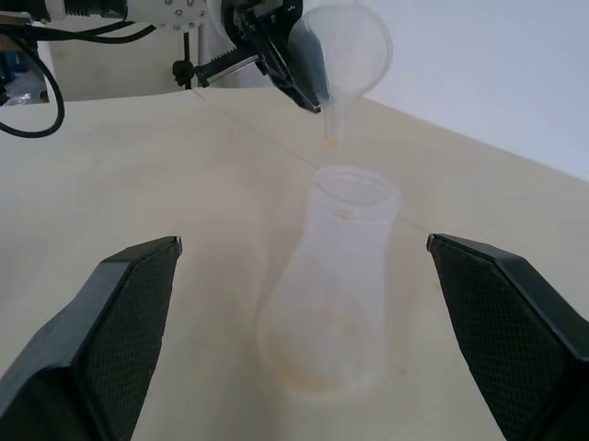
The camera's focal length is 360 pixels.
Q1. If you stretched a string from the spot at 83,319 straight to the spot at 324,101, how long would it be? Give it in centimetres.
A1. ~20.5 centimetres

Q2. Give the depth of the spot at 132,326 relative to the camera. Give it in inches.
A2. ~2.7 inches

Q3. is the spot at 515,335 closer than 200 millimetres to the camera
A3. yes

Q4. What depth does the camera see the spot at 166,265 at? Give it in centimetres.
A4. ~9.0 centimetres

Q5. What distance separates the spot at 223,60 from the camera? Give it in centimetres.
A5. ~23.9 centimetres

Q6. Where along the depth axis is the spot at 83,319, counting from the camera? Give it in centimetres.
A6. ~6.0 centimetres

